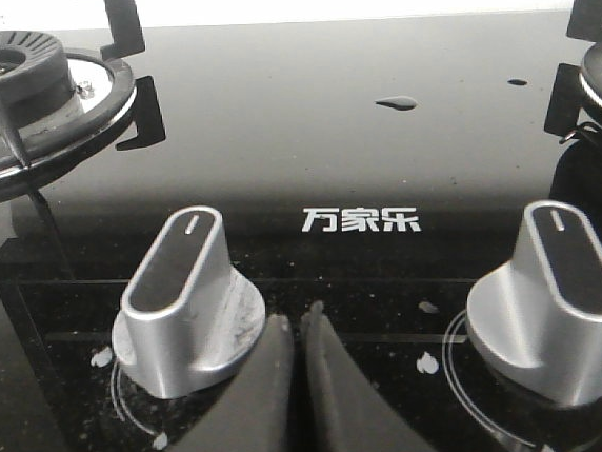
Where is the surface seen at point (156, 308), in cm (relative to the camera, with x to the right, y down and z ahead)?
(-3.5, 2.0, 12.6)

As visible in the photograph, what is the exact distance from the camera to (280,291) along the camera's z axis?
0.186 m

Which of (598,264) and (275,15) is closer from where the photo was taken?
(598,264)

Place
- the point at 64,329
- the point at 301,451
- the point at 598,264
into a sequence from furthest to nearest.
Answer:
the point at 64,329 > the point at 598,264 > the point at 301,451

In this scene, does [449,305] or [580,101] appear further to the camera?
[580,101]

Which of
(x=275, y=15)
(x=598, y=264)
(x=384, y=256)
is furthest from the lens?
(x=275, y=15)

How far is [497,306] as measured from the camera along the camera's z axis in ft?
0.481

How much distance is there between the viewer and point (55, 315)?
181mm

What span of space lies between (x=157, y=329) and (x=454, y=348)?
9.1cm

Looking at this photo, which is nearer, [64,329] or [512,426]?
[512,426]

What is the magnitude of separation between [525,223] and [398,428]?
92 millimetres

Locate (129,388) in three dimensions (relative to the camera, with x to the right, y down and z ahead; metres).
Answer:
(-0.051, 0.048, 0.156)

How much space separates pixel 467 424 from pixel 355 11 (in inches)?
17.87

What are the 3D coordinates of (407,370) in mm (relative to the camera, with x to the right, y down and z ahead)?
(32, 43, 157)

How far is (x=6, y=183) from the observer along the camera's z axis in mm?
249

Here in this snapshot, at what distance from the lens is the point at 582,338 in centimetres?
12.3

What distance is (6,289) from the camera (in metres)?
0.193

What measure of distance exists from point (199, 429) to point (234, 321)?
0.079 metres

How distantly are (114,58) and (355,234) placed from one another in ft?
0.824

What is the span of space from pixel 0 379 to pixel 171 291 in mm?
73

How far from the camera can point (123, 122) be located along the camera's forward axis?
11.84 inches

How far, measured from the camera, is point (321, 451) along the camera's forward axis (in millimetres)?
67

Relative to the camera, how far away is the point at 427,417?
0.475 ft
